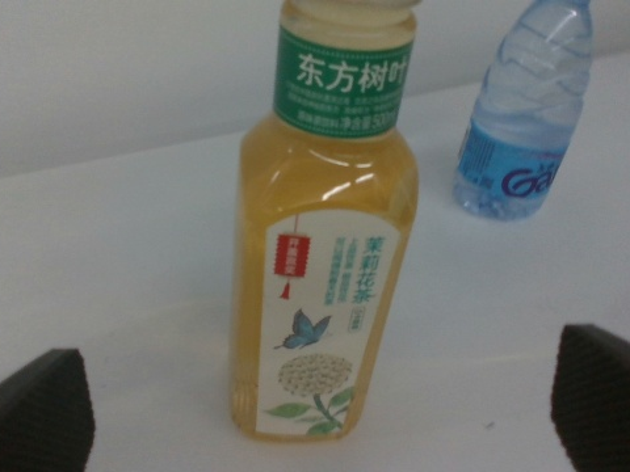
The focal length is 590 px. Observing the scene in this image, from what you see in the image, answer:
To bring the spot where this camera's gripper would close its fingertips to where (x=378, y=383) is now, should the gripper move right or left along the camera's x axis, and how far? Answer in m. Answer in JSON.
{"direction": "right", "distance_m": 0.032}

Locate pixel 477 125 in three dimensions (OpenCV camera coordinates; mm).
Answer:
(107, -73, 395)

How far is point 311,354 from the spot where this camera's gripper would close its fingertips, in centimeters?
10.4

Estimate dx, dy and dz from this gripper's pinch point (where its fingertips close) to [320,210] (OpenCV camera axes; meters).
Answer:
(0.001, -0.037, 0.060)

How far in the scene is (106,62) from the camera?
17.79 inches

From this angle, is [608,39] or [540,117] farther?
[608,39]

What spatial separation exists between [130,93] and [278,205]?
0.344 m

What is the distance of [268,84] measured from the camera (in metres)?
0.536

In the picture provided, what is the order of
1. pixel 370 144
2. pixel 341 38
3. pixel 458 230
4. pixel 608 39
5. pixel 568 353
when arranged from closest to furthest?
pixel 568 353 < pixel 341 38 < pixel 370 144 < pixel 458 230 < pixel 608 39

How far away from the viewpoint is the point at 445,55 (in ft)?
2.025

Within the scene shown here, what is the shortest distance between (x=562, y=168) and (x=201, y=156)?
0.950 ft

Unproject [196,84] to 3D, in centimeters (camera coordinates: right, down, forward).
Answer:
(-10.0, -12.8, 50.1)

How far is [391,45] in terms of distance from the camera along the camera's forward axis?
0.166m

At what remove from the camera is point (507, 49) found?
37.4cm

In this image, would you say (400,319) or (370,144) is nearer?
(370,144)

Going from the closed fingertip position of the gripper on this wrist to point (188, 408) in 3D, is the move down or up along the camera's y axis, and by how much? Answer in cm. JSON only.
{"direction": "down", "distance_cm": 5.4}

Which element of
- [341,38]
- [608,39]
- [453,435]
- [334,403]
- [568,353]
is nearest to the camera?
[568,353]

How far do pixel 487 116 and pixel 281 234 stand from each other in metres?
0.250

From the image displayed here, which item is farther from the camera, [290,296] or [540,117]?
[540,117]

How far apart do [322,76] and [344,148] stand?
2.3cm

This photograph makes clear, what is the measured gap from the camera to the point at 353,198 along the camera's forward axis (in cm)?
17.9

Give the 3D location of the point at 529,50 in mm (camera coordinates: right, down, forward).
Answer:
(129, -112, 362)

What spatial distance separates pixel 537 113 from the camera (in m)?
0.373

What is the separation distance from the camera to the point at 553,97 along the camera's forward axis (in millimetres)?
368

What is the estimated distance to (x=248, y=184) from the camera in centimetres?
18.7

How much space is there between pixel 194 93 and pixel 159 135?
48 millimetres

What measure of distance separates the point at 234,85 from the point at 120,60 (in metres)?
0.102
